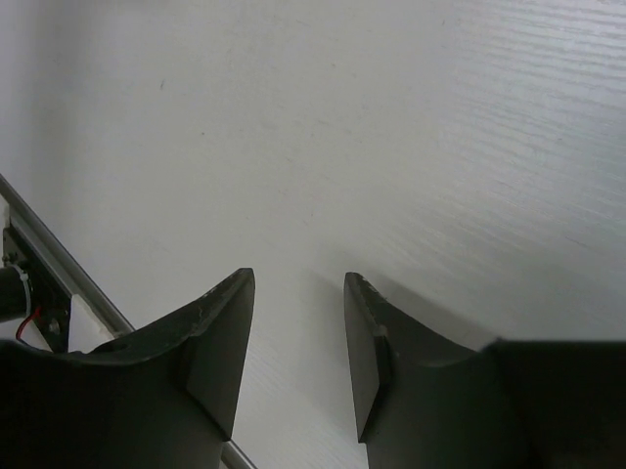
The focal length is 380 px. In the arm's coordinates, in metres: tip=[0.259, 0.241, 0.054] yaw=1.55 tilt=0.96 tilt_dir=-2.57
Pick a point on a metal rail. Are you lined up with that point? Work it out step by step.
Metal rail: at (72, 277)
Going straight down, the gripper lands at: (355, 266)
Offset right in the image ≈ -0.342 m
Offset up in the image ≈ -0.058 m
Image right, in the arm's axes = (cos(yaw), sin(yaw)) = (cos(1.55), sin(1.55)) = (0.021, 1.000)
Image up, in the arm's axes = (-sin(yaw), cos(yaw)) = (-1.000, 0.021)
Move = offset right * image right + offset up * image up = -0.342 * (0.021, 1.000) + (-0.058) * (-1.000, 0.021) = (0.051, -0.343) m
Target = tip + move = (0.259, 0.241) + (0.051, -0.343) = (0.310, -0.102) m
Distance to move = sqrt(0.051^2 + (-0.343)^2) = 0.347 m
Lined up (within 0.02 m)? 0.347 >= 0.02, so no
